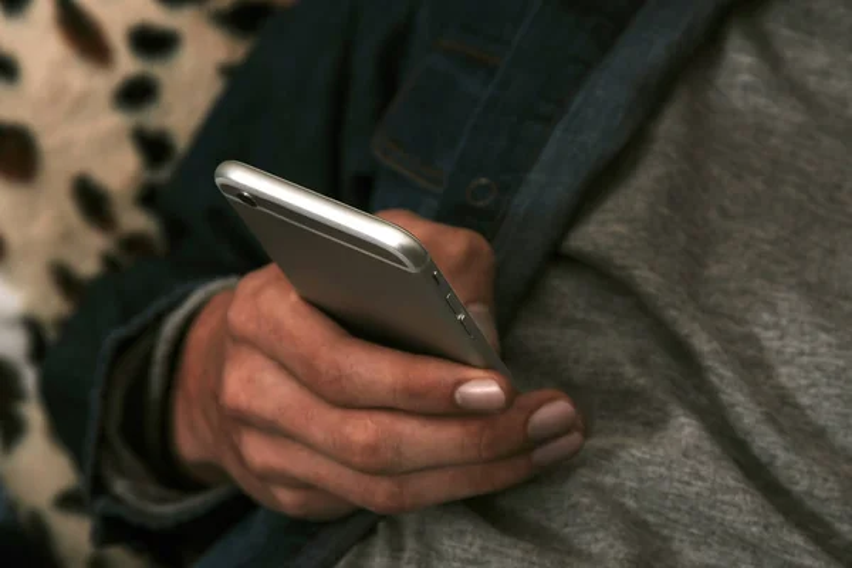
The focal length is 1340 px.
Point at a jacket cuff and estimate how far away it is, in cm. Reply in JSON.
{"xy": [141, 432], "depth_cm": 51.4}
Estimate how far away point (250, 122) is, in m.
0.52
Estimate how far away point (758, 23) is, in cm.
45.5
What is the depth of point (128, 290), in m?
0.52
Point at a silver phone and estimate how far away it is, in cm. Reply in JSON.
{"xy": [355, 267], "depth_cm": 35.1}
